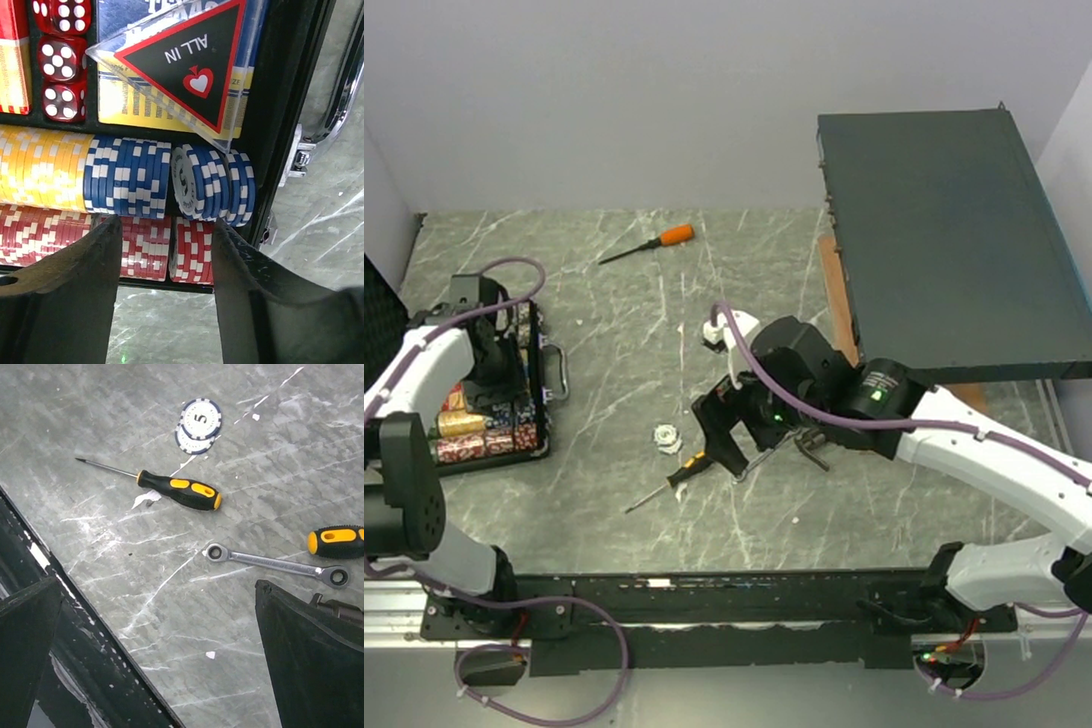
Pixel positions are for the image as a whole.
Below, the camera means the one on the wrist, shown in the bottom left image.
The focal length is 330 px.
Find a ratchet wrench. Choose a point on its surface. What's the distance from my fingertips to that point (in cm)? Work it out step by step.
Where the fingertips would meet: at (156, 586), depth: about 14.9 cm
Ratchet wrench: at (273, 562), depth: about 32.5 cm
Forward = object depth - fingertip depth = 32.5 - 14.9 = 17.6 cm
Right of the fingertips: about 11.0 cm
Down from the fingertips: about 0.0 cm
Total distance = sqrt(forward^2 + right^2 + down^2) = sqrt(17.6^2 + 11.0^2 + 0.0^2) = 20.8 cm
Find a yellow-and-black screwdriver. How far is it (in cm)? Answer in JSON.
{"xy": [179, 488], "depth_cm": 31.3}
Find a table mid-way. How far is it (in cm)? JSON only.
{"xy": [145, 561], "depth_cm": 34.9}
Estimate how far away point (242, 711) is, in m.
0.34
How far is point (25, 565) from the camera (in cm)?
36.9
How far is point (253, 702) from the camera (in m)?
0.34
